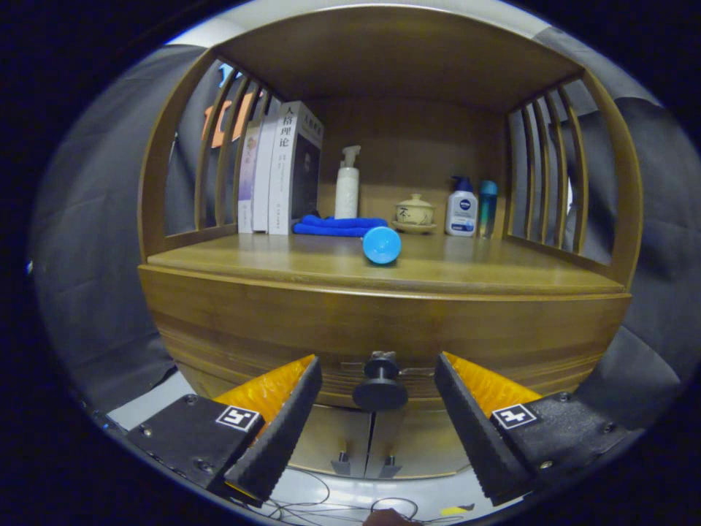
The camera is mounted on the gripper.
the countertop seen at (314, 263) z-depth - 19 centimeters.
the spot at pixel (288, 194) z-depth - 34 centimeters.
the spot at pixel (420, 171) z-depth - 45 centimeters.
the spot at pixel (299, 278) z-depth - 16 centimeters.
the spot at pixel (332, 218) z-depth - 47 centimeters.
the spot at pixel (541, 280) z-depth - 15 centimeters.
